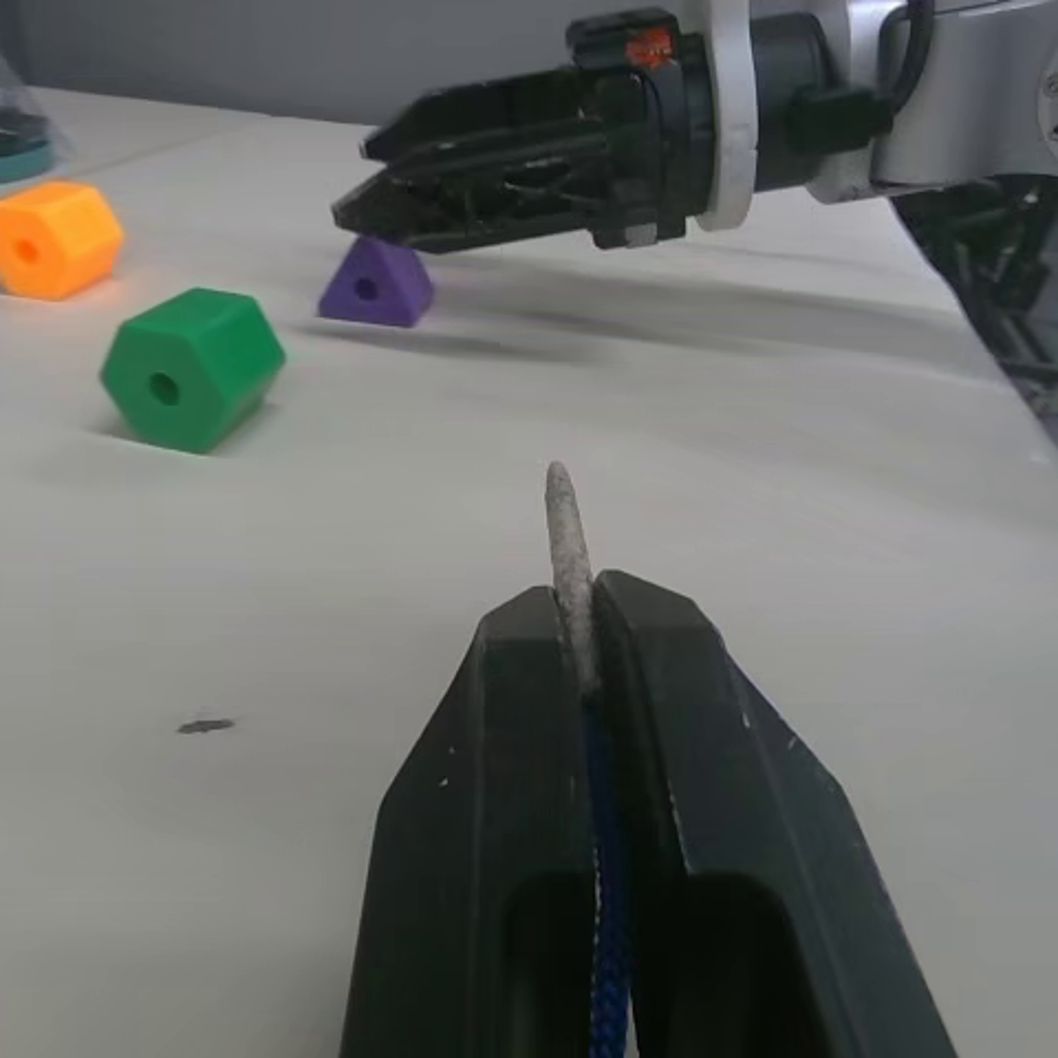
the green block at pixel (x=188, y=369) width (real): 39 millimetres
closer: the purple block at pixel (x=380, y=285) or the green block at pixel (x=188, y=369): the green block
